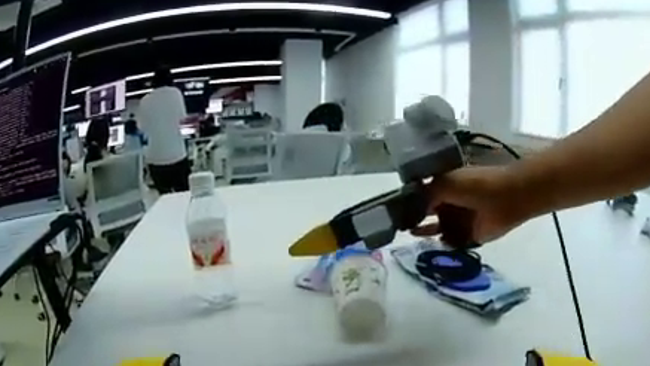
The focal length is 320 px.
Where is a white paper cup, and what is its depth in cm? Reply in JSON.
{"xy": [357, 277], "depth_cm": 35.9}
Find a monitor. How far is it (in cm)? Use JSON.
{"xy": [106, 98], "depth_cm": 238.5}
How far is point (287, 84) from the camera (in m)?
5.62
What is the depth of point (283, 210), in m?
0.80
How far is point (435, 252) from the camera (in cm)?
52.0
